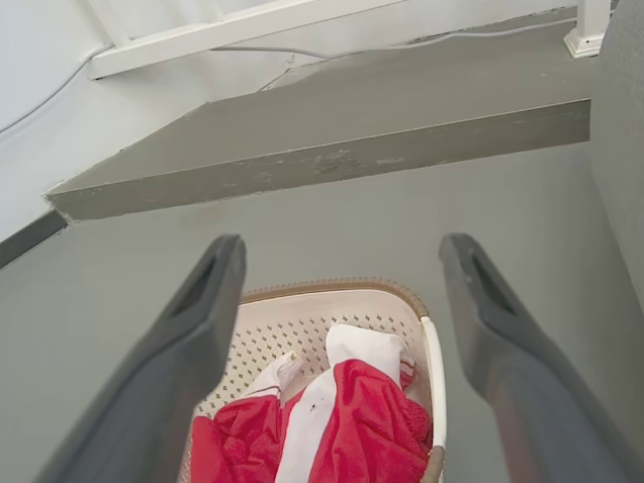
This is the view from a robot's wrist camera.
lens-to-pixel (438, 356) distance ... 382 mm
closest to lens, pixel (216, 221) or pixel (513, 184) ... pixel (513, 184)
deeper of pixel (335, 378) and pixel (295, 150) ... pixel (295, 150)
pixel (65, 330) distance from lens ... 785 mm
